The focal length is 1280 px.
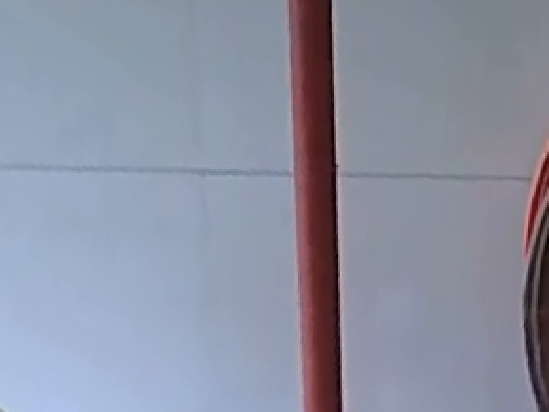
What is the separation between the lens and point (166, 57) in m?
1.166

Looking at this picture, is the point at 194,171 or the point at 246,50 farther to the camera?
the point at 194,171

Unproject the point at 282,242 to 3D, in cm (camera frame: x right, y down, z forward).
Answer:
(0.7, 3.6, 128.1)

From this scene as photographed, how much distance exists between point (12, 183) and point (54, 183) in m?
0.068

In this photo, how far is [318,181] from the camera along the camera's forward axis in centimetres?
92.9

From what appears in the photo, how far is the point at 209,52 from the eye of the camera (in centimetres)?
111.0

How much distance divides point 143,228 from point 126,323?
16.0cm

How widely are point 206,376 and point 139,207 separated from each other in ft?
0.808

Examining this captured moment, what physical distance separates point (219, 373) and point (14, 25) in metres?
0.464

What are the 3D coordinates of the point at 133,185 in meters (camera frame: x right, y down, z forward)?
(-0.148, -0.022, 1.341)

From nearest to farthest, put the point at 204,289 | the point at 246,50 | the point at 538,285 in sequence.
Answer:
1. the point at 246,50
2. the point at 538,285
3. the point at 204,289

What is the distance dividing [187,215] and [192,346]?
210mm

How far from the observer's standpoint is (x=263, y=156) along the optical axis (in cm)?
118.5

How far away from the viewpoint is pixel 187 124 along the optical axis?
3.972ft

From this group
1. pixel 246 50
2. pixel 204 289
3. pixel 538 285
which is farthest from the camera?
pixel 204 289

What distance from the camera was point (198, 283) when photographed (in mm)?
1385

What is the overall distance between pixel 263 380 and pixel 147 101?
401mm

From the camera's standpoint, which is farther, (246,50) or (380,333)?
(380,333)

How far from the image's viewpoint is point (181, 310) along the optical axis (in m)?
1.430

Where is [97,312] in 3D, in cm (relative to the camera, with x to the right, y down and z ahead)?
(-21.0, 12.6, 151.1)

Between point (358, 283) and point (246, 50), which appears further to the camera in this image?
point (358, 283)

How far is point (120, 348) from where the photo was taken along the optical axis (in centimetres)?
152.0

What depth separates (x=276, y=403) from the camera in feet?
4.928
